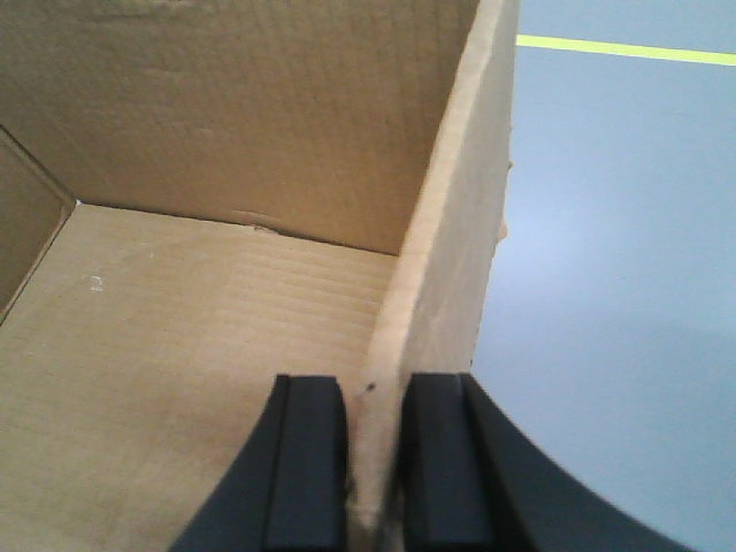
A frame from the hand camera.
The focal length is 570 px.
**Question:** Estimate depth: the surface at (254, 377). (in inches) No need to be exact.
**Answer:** 12 in.

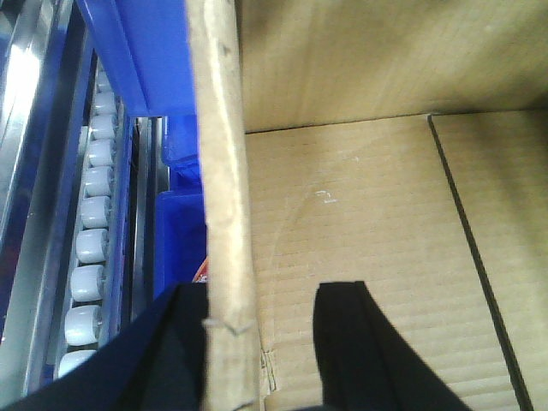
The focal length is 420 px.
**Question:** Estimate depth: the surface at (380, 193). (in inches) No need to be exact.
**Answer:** 12 in.

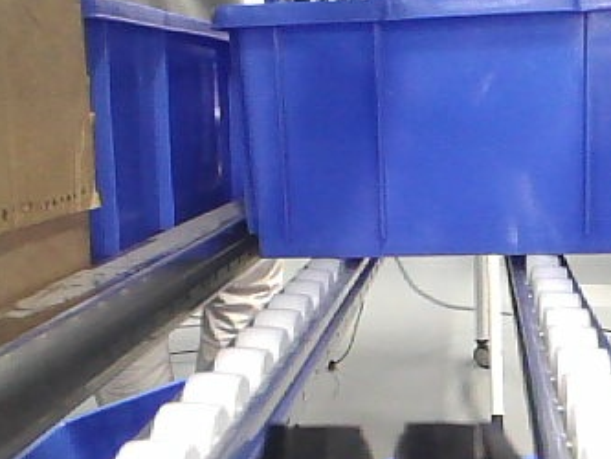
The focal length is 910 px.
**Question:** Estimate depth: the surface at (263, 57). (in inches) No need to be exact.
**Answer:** 24 in.

